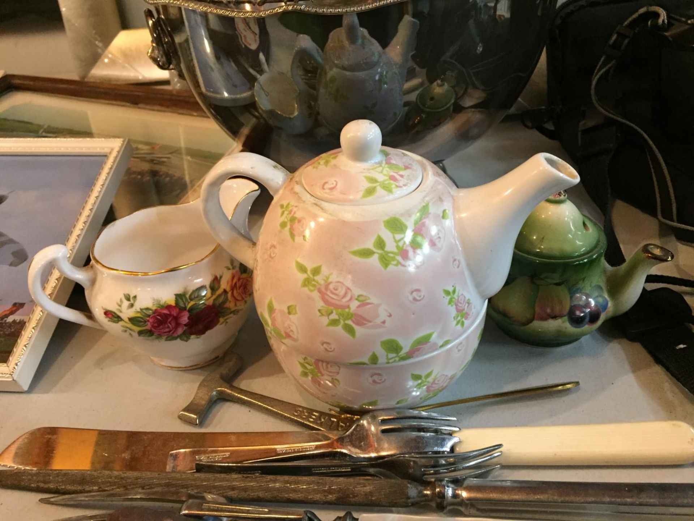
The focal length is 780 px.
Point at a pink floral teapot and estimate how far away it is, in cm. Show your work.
Position in the image: (377, 264)
Endpoints: (255, 283), (577, 181)
Apparent size = sqrt((577 - 255)^2 + (283 - 181)^2) = 338 px
True size ≈ 16.9 cm
Depth = focal length * true size / apparent size = 780 * 16.9 / 338 = 39.0 cm
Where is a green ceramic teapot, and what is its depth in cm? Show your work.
Position in the image: (566, 278)
Endpoints: (493, 320), (660, 246)
Apparent size = sqrt((660 - 493)^2 + (320 - 246)^2) = 183 px
True size ≈ 10.6 cm
Depth = focal length * true size / apparent size = 780 * 10.6 / 183 = 45.2 cm
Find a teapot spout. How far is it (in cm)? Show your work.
Position in the image: (504, 216)
Endpoints: (468, 271), (548, 153)
Apparent size = sqrt((548 - 468)^2 + (271 - 153)^2) = 143 px
True size ≈ 7.1 cm
Depth = focal length * true size / apparent size = 780 * 7.1 / 143 = 38.7 cm
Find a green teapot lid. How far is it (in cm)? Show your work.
Position in the image: (557, 231)
Endpoints: (518, 234), (598, 228)
Apparent size = sqrt((598 - 518)^2 + (234 - 228)^2) = 80 px
True size ≈ 4.5 cm
Depth = focal length * true size / apparent size = 780 * 4.5 / 80 = 43.9 cm
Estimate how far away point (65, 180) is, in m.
0.583
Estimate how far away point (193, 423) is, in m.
0.447
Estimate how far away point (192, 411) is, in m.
0.450
